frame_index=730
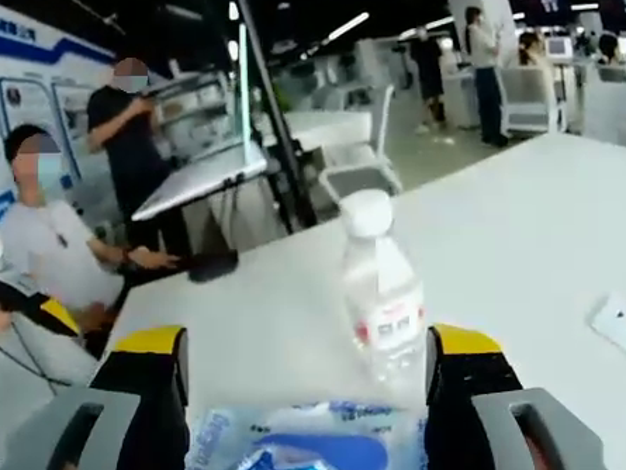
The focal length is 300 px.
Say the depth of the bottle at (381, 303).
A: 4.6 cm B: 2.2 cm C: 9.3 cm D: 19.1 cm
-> D
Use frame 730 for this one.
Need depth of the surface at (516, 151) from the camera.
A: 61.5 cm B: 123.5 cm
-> A
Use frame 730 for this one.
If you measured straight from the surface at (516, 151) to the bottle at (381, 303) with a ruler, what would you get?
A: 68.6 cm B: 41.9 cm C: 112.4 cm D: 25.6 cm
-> A
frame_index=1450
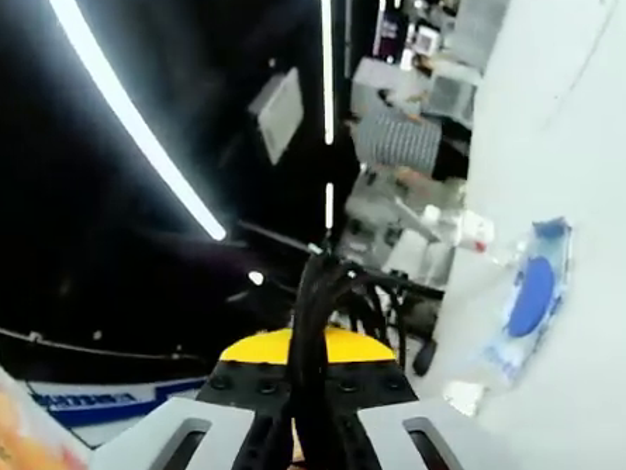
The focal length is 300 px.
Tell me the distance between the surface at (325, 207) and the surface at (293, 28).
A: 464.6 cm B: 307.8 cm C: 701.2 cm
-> B
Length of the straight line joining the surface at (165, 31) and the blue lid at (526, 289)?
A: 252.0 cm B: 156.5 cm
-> A
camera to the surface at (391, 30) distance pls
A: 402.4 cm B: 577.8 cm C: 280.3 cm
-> C
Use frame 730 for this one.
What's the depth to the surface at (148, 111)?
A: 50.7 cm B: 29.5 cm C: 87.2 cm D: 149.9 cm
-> D
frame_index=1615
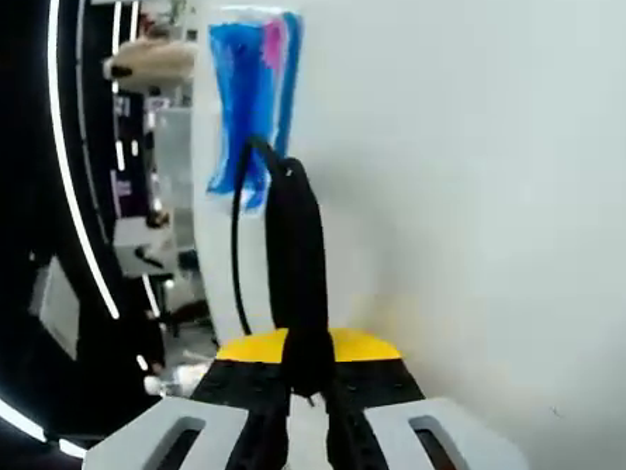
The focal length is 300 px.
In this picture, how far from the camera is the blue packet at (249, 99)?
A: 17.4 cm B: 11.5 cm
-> A
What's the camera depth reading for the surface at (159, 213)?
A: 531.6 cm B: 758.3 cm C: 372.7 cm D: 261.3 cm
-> D
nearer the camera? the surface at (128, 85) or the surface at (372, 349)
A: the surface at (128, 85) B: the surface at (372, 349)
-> B
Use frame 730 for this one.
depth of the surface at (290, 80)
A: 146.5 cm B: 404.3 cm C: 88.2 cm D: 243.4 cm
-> B
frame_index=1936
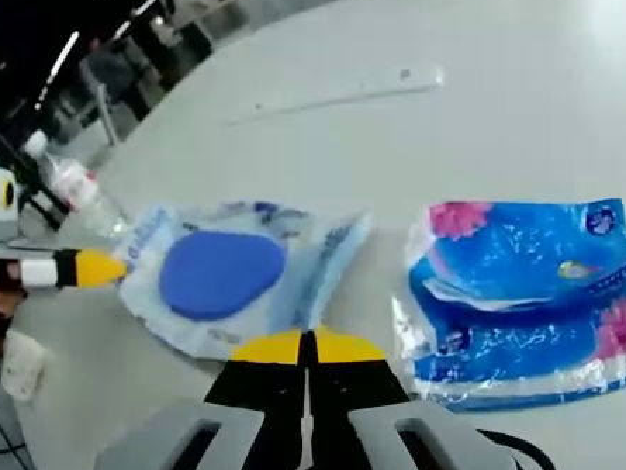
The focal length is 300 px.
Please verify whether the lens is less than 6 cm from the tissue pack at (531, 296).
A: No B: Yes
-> A
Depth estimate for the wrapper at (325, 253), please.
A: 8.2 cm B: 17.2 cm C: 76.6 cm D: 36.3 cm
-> B
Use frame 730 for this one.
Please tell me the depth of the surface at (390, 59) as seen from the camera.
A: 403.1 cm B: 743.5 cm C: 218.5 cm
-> A
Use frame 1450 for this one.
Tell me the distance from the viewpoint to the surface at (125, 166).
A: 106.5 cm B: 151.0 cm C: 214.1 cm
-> C
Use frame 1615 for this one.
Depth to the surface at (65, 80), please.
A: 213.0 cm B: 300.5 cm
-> B
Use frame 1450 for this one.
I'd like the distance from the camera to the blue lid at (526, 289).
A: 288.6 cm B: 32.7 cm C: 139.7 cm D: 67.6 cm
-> B
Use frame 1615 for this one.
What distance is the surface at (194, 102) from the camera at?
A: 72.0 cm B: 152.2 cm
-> A
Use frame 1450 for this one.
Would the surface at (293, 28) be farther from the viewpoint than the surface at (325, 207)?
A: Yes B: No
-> B
